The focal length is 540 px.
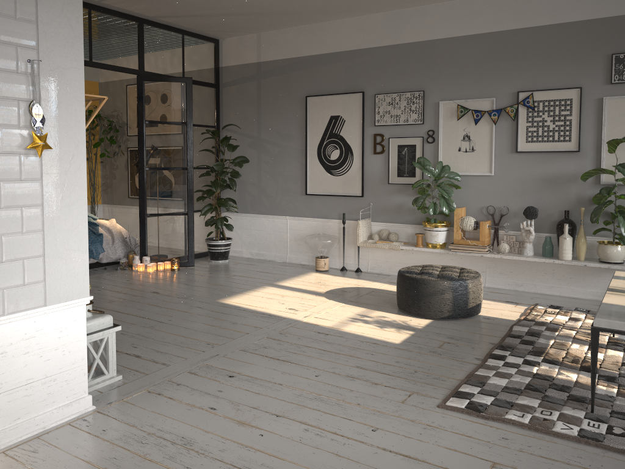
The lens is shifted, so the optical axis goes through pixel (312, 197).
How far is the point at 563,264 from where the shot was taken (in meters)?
4.98

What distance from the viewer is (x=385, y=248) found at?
594 cm

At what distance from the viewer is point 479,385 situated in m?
3.06

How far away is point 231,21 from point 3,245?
478 cm

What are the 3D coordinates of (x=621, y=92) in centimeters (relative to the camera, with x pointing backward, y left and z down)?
(-492, -281, -96)

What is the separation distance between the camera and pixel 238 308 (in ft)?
15.6

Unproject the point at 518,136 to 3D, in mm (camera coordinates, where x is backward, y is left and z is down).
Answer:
(-5400, -2060, -611)

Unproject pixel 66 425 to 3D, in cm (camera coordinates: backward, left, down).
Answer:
(-263, 120, 111)

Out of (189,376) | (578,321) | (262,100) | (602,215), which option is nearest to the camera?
(189,376)

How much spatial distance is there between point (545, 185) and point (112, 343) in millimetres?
4189

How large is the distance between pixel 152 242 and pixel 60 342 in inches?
156

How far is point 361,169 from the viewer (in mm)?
6380

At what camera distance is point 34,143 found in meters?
2.42

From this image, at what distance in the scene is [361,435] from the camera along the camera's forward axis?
8.34 feet

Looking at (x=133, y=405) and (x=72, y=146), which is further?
(x=133, y=405)

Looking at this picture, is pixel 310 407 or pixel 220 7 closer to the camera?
pixel 310 407

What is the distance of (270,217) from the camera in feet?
23.5

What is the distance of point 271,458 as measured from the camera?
7.67 feet

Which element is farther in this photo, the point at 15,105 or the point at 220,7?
the point at 220,7

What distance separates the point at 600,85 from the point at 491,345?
2782 mm

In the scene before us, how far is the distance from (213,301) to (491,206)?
2.96 metres

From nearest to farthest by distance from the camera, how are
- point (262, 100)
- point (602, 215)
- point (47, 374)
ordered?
1. point (47, 374)
2. point (602, 215)
3. point (262, 100)

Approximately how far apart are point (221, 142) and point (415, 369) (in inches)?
172
